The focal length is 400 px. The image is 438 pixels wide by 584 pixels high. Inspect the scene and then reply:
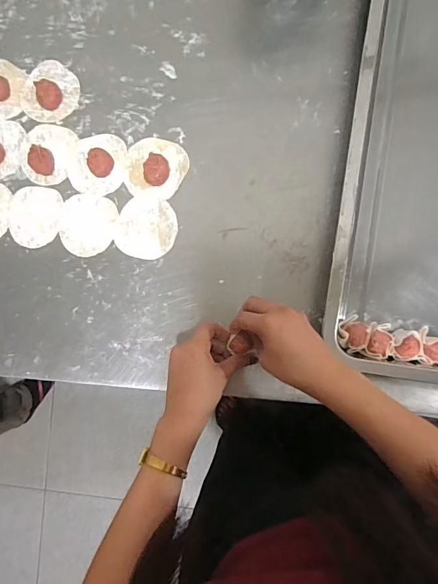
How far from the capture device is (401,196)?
516 millimetres

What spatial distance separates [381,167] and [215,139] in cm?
20.5

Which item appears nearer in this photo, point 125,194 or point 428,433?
point 428,433

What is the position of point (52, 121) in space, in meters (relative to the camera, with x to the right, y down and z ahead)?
(-0.229, -0.230, 0.547)

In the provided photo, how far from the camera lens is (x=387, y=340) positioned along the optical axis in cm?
45.7

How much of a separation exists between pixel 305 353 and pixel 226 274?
0.156 meters

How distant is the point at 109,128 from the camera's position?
54.3 cm

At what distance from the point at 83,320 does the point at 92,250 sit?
0.303 feet

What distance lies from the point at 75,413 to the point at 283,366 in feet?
3.502

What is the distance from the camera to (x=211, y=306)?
501 mm

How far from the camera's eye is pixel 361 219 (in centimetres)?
51.3

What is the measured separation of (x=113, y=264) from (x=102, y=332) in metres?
0.090

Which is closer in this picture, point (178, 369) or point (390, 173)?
point (178, 369)

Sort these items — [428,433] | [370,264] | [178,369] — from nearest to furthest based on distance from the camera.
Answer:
[428,433], [178,369], [370,264]

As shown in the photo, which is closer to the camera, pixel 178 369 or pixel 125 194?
pixel 178 369

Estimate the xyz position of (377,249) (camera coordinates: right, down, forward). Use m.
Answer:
(0.186, -0.047, 0.508)

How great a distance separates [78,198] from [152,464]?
0.354 m

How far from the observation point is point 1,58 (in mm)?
563

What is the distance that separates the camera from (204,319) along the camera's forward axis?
499mm

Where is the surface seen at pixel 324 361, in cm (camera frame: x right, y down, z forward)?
(9.9, 6.8, 39.1)

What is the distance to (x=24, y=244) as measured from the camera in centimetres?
52.3

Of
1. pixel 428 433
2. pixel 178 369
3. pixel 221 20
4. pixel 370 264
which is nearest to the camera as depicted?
pixel 428 433

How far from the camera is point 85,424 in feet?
4.107
